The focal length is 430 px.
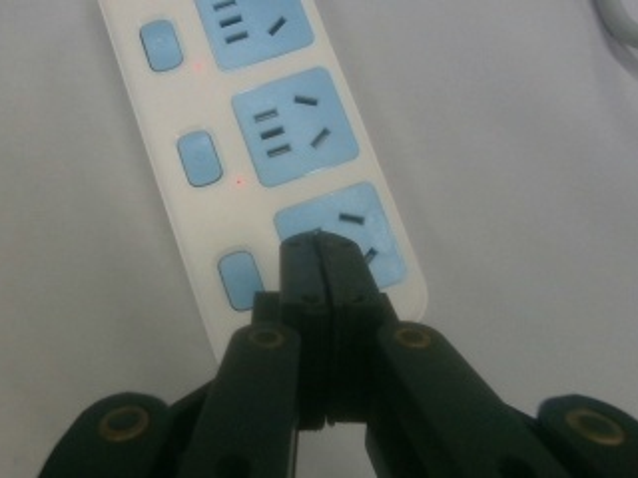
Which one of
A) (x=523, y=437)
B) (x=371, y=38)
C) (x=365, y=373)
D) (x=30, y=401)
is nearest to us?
(x=523, y=437)

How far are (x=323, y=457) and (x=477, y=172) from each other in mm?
125

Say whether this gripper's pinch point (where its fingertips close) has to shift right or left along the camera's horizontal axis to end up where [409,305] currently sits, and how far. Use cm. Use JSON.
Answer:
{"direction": "right", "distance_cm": 3.0}

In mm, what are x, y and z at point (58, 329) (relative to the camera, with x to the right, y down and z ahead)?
(-98, 34, 153)

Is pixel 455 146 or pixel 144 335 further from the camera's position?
pixel 455 146

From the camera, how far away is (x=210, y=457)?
0.047m

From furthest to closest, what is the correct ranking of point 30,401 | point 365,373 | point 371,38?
1. point 371,38
2. point 30,401
3. point 365,373

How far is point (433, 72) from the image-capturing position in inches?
7.16

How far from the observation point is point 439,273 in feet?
0.567

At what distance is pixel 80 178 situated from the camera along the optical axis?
0.527 ft

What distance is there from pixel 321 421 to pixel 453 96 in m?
0.147

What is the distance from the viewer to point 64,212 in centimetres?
15.8

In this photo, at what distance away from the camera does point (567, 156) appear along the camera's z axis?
7.25 inches

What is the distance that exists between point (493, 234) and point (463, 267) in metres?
0.018

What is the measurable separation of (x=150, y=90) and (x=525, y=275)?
0.155 m

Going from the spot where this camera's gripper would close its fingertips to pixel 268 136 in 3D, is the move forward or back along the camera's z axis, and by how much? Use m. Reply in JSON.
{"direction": "forward", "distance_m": 0.028}

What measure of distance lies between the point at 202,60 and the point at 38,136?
0.250ft

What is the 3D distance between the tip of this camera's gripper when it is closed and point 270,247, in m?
0.028

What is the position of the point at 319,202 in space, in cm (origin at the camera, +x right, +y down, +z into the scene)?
(0.0, -1.2, 14.0)

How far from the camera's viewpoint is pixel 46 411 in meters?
0.149

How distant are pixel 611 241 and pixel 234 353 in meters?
0.174

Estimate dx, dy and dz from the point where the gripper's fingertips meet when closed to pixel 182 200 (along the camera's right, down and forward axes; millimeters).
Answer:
(-42, -19, 23)

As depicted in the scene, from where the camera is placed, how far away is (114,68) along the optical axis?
0.167 meters

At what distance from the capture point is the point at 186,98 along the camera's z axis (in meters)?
0.139

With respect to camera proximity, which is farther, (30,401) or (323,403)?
(30,401)

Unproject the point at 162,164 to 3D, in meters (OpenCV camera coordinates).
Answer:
(-0.051, -0.024, 0.136)

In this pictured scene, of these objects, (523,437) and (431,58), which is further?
(431,58)
